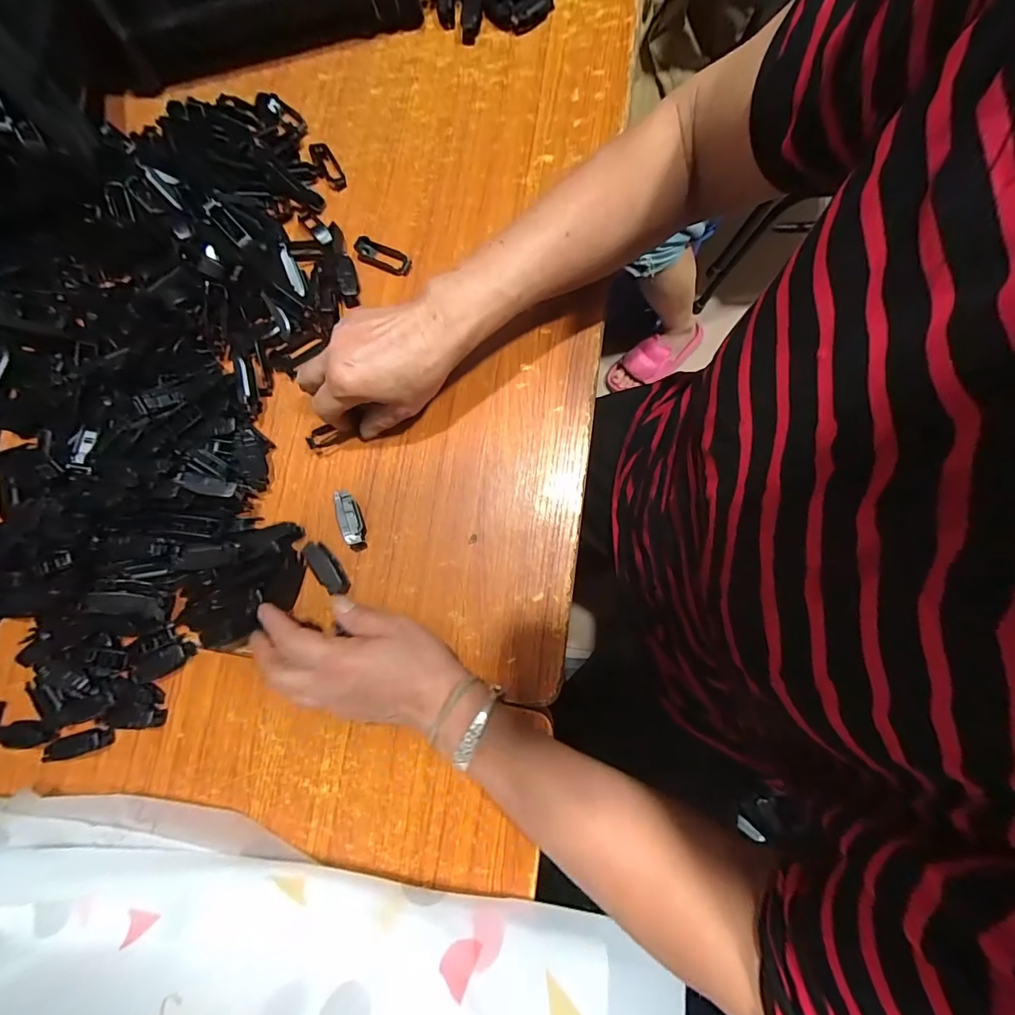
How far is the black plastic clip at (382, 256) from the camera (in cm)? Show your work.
Edge pixels: (353, 244), (410, 270)
Actual size ≈ 5.9 cm
Size in the image = √((410 − 353)² + (270 − 244)²) = 63 px
Focal length ≈ 440 px
Depth = focal length × actual size ÷ size in the image = 440 × 5.9 ÷ 63 = 41.2 cm
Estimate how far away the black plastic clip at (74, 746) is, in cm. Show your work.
Edge pixels: (43, 755), (115, 734)
Actual size ≈ 6.2 cm
Size in the image = √((115 − 43)² + (755 − 734)²) = 75 px
Depth = focal length × actual size ÷ size in the image = 440 × 6.2 ÷ 75 = 36.4 cm
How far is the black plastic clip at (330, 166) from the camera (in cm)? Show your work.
Edge pixels: (313, 143), (342, 190)
Actual size ≈ 5.6 cm
Size in the image = √((342 − 313)² + (190 − 143)²) = 55 px
Depth = focal length × actual size ÷ size in the image = 440 × 5.6 ÷ 55 = 44.8 cm
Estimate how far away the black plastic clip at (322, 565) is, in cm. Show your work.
Edge pixels: (307, 542), (344, 595)
Actual size ≈ 5.4 cm
Size in the image = √((344 − 307)² + (595 − 542)²) = 65 px
Depth = focal length × actual size ÷ size in the image = 440 × 5.4 ÷ 65 = 36.6 cm
